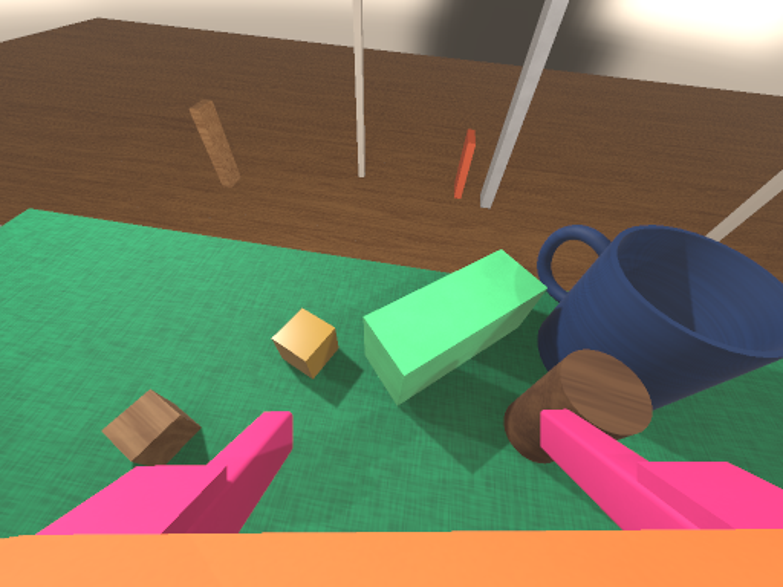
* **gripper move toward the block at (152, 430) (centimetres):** left: 13, down: 1, forward: 3
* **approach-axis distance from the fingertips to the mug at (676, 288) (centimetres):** 7
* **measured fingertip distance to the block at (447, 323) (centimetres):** 7
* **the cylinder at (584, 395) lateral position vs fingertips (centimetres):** right: 7
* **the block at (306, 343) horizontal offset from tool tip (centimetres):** left: 6
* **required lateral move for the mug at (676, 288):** right
